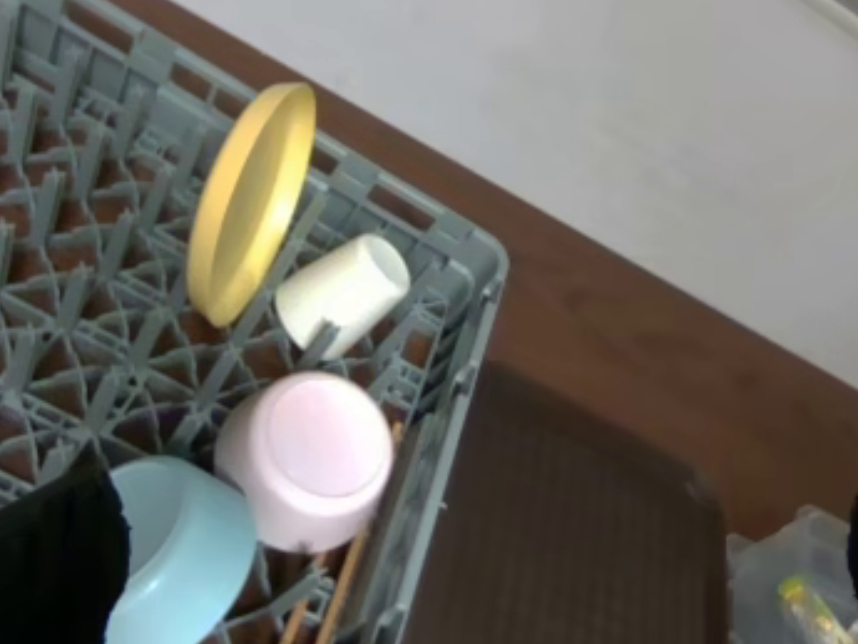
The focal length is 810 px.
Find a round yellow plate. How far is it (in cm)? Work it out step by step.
Position in the image: (262, 160)
Edge pixels: (209, 321), (288, 83)
Size in pixels = sqrt((288 - 209)^2 + (321 - 83)^2) = 251 px
Physical size ≈ 17.2 cm
Distance = focal length * physical size / size in pixels = 810 * 17.2 / 251 = 55.5 cm
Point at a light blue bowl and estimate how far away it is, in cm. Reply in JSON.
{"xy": [185, 513], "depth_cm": 43.0}
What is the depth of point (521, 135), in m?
0.863
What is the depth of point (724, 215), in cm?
88.4
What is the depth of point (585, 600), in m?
0.659
